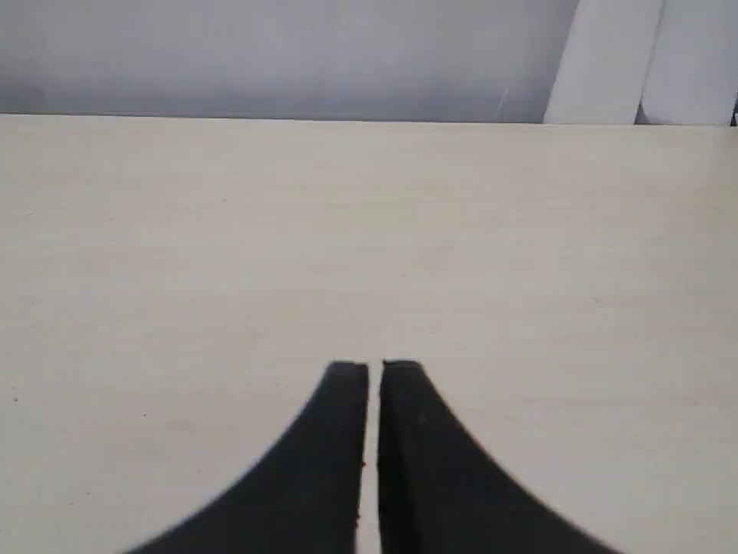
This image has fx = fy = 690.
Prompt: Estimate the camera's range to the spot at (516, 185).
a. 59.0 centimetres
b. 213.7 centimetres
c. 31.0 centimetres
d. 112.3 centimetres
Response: a

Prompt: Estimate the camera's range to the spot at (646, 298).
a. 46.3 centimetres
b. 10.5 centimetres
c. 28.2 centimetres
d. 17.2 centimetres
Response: a

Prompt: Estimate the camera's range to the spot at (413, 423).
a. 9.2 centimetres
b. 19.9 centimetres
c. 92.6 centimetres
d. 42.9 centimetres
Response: a

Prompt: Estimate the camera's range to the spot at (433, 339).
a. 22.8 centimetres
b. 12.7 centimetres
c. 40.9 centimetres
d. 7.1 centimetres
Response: c

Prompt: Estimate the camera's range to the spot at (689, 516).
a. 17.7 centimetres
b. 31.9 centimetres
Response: b

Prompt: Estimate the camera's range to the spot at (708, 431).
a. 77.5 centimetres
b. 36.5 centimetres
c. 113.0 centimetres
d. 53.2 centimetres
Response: b

